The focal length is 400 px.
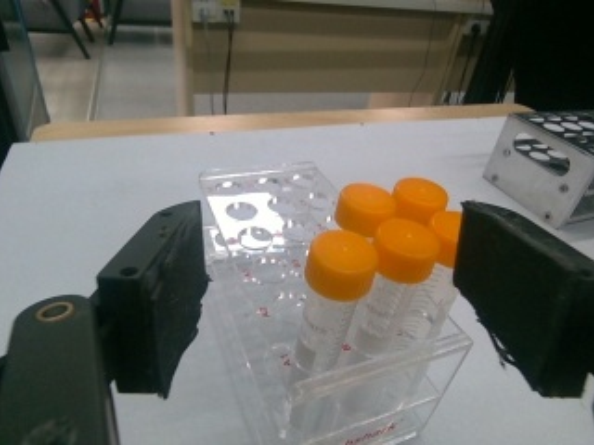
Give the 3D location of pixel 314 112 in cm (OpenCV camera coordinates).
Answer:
(2.6, -16.6, 60.7)

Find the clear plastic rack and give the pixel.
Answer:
(268,269)

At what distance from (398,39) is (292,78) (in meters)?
0.48

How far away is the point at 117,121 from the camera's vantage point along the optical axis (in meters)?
0.51

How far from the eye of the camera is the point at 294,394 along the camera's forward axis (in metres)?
0.14

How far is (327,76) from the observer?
1694 mm

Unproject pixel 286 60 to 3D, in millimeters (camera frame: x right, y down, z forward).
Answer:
(-41, -650, 1610)

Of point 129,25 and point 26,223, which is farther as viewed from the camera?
point 129,25

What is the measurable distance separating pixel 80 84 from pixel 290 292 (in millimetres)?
2872

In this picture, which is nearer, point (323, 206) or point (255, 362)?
point (255, 362)

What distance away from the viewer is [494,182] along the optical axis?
431 mm

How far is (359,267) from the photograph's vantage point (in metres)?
0.12

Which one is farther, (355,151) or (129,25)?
(129,25)

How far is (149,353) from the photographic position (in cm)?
6.9

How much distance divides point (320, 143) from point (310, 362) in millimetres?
362

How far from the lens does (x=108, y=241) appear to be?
292mm

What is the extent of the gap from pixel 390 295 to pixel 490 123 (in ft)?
1.80

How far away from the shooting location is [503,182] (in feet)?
1.38
